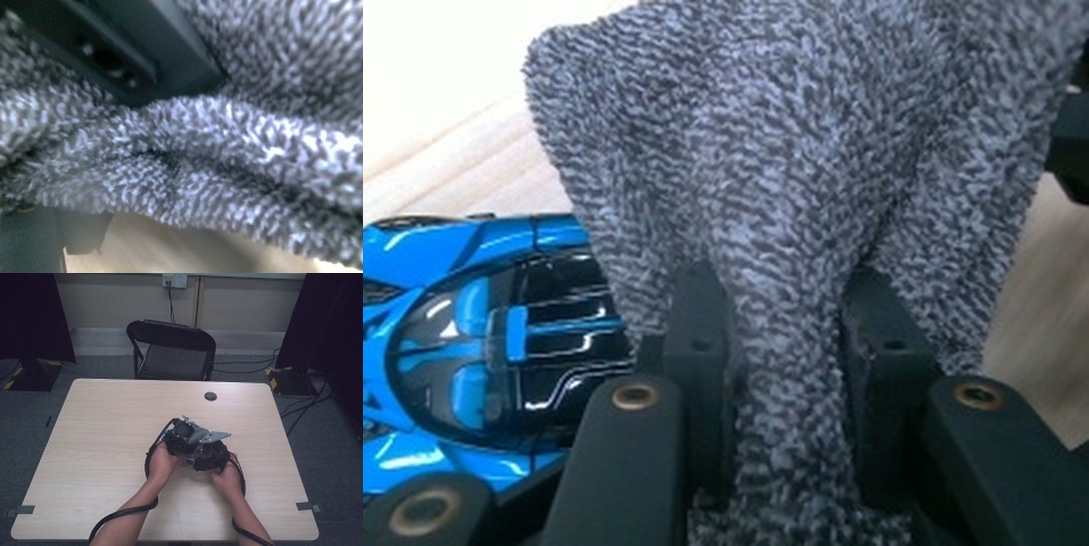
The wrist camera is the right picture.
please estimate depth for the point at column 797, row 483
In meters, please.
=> about 0.080 m
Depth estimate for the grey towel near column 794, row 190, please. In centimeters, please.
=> about 8.8 cm
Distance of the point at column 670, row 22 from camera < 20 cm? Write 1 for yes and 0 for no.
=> 1
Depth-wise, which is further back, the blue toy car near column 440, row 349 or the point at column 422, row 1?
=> the point at column 422, row 1
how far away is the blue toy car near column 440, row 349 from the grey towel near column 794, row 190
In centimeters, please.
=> about 8.8 cm
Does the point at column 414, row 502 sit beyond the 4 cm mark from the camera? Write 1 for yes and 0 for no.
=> 1
